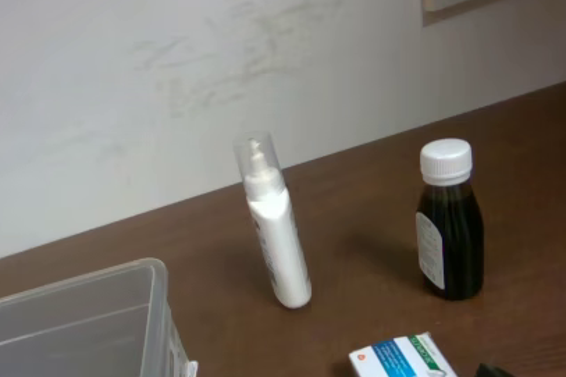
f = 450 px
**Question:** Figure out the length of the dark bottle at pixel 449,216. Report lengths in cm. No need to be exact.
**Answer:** Around 12cm

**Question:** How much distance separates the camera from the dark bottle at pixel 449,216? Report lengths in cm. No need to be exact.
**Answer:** Around 30cm

